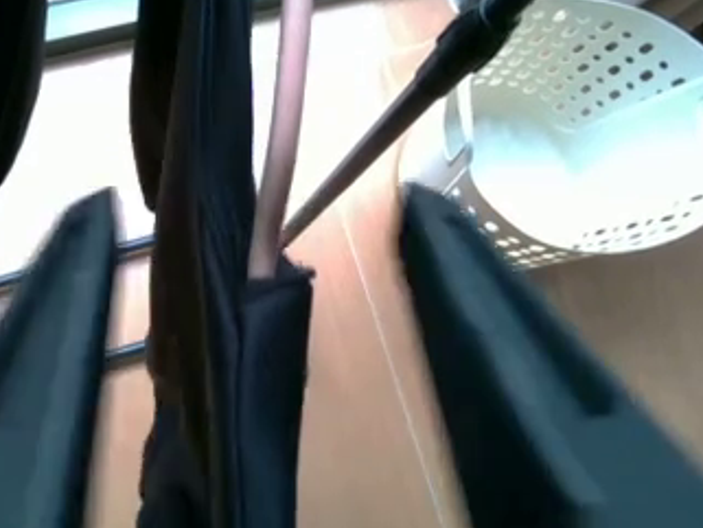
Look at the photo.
**Question:** Checking: how far is the surface at (658,353) from my camera right now in meters? Reply in plain English.
**Answer:** Roughly 1.338m.

**Question:** Checking: how far is the surface at (662,196) from my camera right now in meters? Reply in plain English.
**Answer:** Roughly 1.130m.

**Question:** Checking: how far is the surface at (623,220) from my camera right now in meters? Reply in plain English.
**Answer:** Roughly 1.194m.

**Question:** Checking: how far is the surface at (417,432) from my camera right now in meters? Reply in plain English.
**Answer:** Roughly 1.197m.

**Question:** Checking: how far is the surface at (649,294) from my camera right now in meters? Reply in plain English.
**Answer:** Roughly 1.355m.

**Question:** Checking: how far is the surface at (369,384) from my camera right now in meters? Reply in plain English.
**Answer:** Roughly 1.190m.

**Question:** Estimate depth: the surface at (338,526). Give it in meters. Reply in plain English.
**Answer:** Looks like 1.134m.

